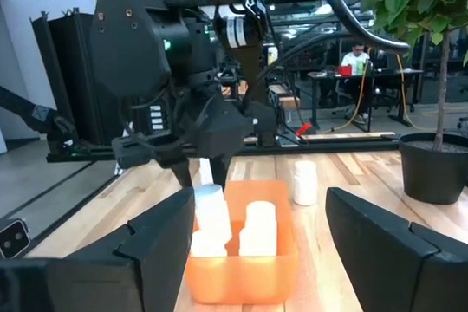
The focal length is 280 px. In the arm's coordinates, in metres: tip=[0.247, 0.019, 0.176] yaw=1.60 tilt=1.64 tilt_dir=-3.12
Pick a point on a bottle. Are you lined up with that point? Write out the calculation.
Bottle: pixel (306, 183)
Spot straight below the gripper: below the image
Gap right in the image ≈ 0.088 m
Gap up in the image ≈ 0.351 m
Image right, in the arm's axes = (cos(yaw), sin(yaw)) = (cos(1.60), sin(1.60)) = (-0.029, 1.000)
Image up, in the arm's axes = (-sin(yaw), cos(yaw)) = (-1.000, -0.029)
Move = gap right × image right + gap up × image up = 0.088 × (-0.029, 1.000) + 0.351 × (-1.000, -0.029) = (-0.354, 0.078) m
Target = tip + move = (0.247, 0.019) + (-0.354, 0.078) = (-0.107, 0.097) m
Length of the move = √((-0.354)² + 0.078²) = 0.362 m
Lined up (within 0.02 m)? 0.362 ≥ 0.02, so no
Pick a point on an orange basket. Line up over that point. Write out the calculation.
Orange basket: pixel (233, 280)
Spot straight below the gripper: below the image
Gap right in the image ≈ -0.033 m
Gap up in the image ≈ 0.138 m
Image right, in the arm's axes = (cos(yaw), sin(yaw)) = (cos(1.60), sin(1.60)) = (-0.029, 1.000)
Image up, in the arm's axes = (-sin(yaw), cos(yaw)) = (-1.000, -0.029)
Move = gap right × image right + gap up × image up = -0.033 × (-0.029, 1.000) + 0.138 × (-1.000, -0.029) = (-0.137, -0.037) m
Target = tip + move = (0.247, 0.019) + (-0.137, -0.037) = (0.110, -0.018) m
Length of the move = √((-0.137)² + (-0.037)²) = 0.142 m
Lined up before moving (within 0.02 m)? 0.142 ≥ 0.02, so no
